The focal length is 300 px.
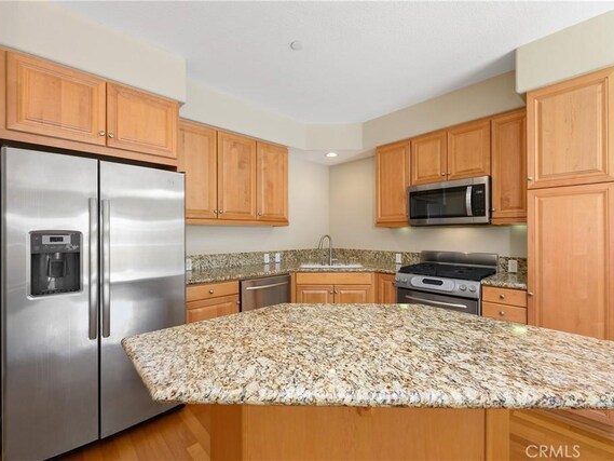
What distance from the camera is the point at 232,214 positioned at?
3051 millimetres

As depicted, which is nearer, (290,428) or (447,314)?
(290,428)

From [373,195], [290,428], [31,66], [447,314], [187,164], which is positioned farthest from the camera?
[373,195]

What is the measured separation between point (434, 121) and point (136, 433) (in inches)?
139

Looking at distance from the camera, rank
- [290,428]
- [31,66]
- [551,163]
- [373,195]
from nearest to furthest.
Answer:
[290,428] < [31,66] < [551,163] < [373,195]

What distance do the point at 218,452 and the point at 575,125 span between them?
9.06 ft

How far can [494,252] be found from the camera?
2.86 meters

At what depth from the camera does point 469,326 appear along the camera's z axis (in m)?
1.14

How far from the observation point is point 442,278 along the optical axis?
263cm

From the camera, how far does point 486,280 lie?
8.05 feet

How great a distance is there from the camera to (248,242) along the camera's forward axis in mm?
3575

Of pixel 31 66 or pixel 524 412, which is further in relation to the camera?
pixel 524 412

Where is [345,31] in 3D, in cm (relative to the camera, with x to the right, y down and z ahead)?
(26, -133, 201)

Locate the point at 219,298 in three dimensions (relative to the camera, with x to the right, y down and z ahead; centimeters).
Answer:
(-75, 58, 259)

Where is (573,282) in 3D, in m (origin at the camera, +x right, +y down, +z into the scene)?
(1.82, 0.35, 2.01)

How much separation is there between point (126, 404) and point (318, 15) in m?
2.73

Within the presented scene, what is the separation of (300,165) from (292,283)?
5.73 ft

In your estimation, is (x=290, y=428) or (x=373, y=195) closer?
(x=290, y=428)

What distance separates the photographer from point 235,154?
309 cm

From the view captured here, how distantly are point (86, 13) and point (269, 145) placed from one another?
182 centimetres

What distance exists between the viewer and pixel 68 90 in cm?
187

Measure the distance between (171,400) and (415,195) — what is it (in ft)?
9.69

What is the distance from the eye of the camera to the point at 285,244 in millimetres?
3954
